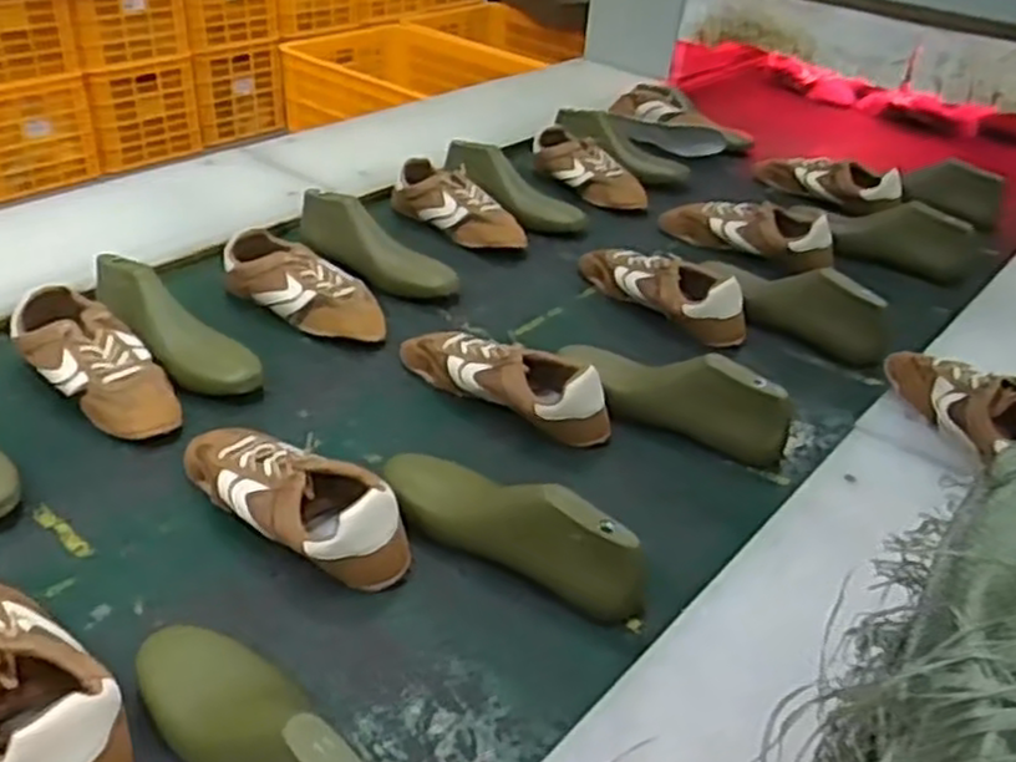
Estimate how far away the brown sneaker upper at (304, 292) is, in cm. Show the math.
Edge pixels: (224, 246), (386, 334)
Physical size ≈ 23.8 cm
Size in the image = √((386 − 224)² + (334 − 246)²) = 184 px
Focal length ≈ 900 px
Depth = focal length × physical size / size in the image = 900 × 23.8 / 184 = 116.4 cm
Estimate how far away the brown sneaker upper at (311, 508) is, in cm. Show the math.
Edge pixels: (191, 440), (410, 567)
Physical size ≈ 23.3 cm
Size in the image = √((410 − 191)² + (567 − 440)²) = 253 px
Depth = focal length × physical size / size in the image = 900 × 23.3 / 253 = 82.9 cm
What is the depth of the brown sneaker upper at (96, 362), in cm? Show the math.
Edge pixels: (24, 296), (173, 432)
Physical size ≈ 22.1 cm
Size in the image = √((173 − 24)² + (432 − 296)²) = 202 px
Depth = focal length × physical size / size in the image = 900 × 22.1 / 202 = 98.5 cm
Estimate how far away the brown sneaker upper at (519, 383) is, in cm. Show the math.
Edge pixels: (399, 352), (609, 413)
Physical size ≈ 24.8 cm
Size in the image = √((609 − 399)² + (413 − 352)²) = 219 px
Depth = focal length × physical size / size in the image = 900 × 24.8 / 219 = 101.9 cm
